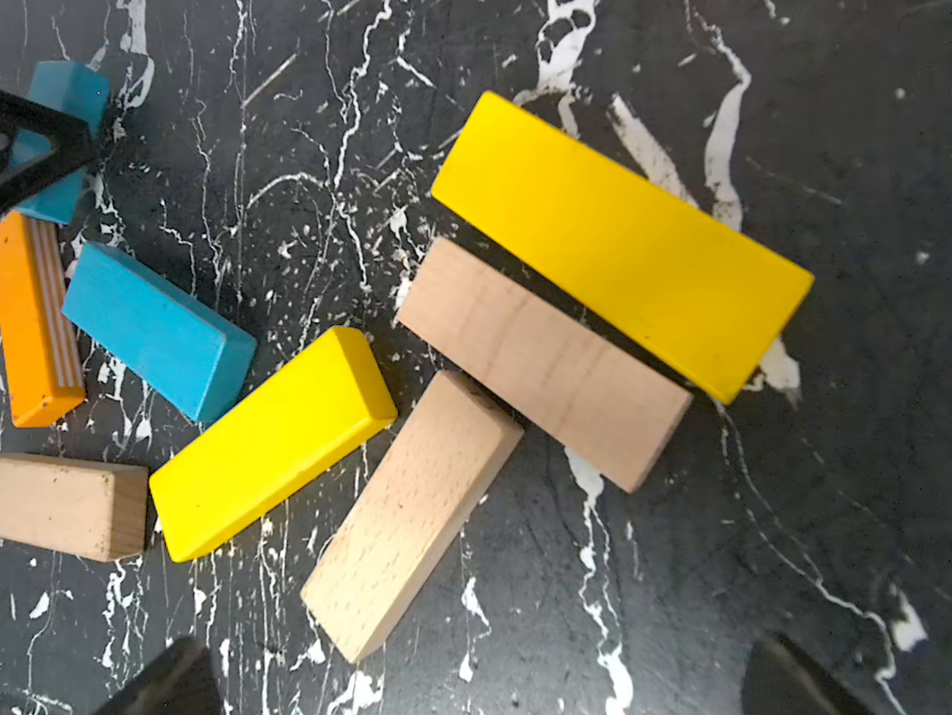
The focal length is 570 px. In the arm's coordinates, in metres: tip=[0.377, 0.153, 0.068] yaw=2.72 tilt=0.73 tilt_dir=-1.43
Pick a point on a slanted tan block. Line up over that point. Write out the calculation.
Slanted tan block: at (408, 512)
Going straight down, the gripper lands at: (582, 580)
Error right in the image: about -0.043 m
Error up in the image: about 0.015 m
Image right, in the arm's axes = (cos(yaw), sin(yaw)) = (cos(2.72), sin(2.72)) = (-0.912, 0.409)
Image up, in the arm's axes = (-sin(yaw), cos(yaw)) = (-0.409, -0.912)
Move = error right * image right + error up * image up = -0.043 * (-0.912, 0.409) + 0.015 * (-0.409, -0.912) = (0.033, -0.031) m
Target = tip + move = (0.377, 0.153) + (0.033, -0.031) = (0.410, 0.122) m
Length of the move = sqrt(0.033^2 + (-0.031)^2) = 0.045 m
Lined up before moving (within 0.02 m)? 0.045 >= 0.02, so no
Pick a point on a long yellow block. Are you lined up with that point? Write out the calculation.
Long yellow block: at (623, 242)
Going straight down, the gripper lands at: (582, 580)
Error right in the image: about 0.017 m
Error up in the image: about 0.075 m
Image right, in the arm's axes = (cos(yaw), sin(yaw)) = (cos(2.72), sin(2.72)) = (-0.912, 0.409)
Image up, in the arm's axes = (-sin(yaw), cos(yaw)) = (-0.409, -0.912)
Move = error right * image right + error up * image up = 0.017 * (-0.912, 0.409) + 0.075 * (-0.409, -0.912) = (-0.046, -0.061) m
Target = tip + move = (0.377, 0.153) + (-0.046, -0.061) = (0.331, 0.092) m
Length of the move = sqrt((-0.046)^2 + (-0.061)^2) = 0.076 m
Lined up (within 0.02 m)? 0.076 >= 0.02, so no
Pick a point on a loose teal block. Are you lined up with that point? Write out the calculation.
Loose teal block: at (155, 331)
Going straight down, the gripper lands at: (582, 580)
Error right in the image: about -0.149 m
Error up in the image: about 0.066 m
Image right, in the arm's axes = (cos(yaw), sin(yaw)) = (cos(2.72), sin(2.72)) = (-0.912, 0.409)
Image up, in the arm's axes = (-sin(yaw), cos(yaw)) = (-0.409, -0.912)
Move = error right * image right + error up * image up = -0.149 * (-0.912, 0.409) + 0.066 * (-0.409, -0.912) = (0.109, -0.121) m
Target = tip + move = (0.377, 0.153) + (0.109, -0.121) = (0.486, 0.032) m
Length of the move = sqrt(0.109^2 + (-0.121)^2) = 0.163 m
Lined up (within 0.02 m)? 0.163 >= 0.02, so no
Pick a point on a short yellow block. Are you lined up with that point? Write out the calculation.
Short yellow block: at (235, 472)
Going straight down, the gripper lands at: (582, 580)
Error right in the image: about -0.106 m
Error up in the image: about 0.021 m
Image right, in the arm's axes = (cos(yaw), sin(yaw)) = (cos(2.72), sin(2.72)) = (-0.912, 0.409)
Image up, in the arm's axes = (-sin(yaw), cos(yaw)) = (-0.409, -0.912)
Move = error right * image right + error up * image up = -0.106 * (-0.912, 0.409) + 0.021 * (-0.409, -0.912) = (0.088, -0.063) m
Target = tip + move = (0.377, 0.153) + (0.088, -0.063) = (0.465, 0.090) m
Length of the move = sqrt(0.088^2 + (-0.063)^2) = 0.108 m
Lined up (within 0.02 m)? 0.108 >= 0.02, so no
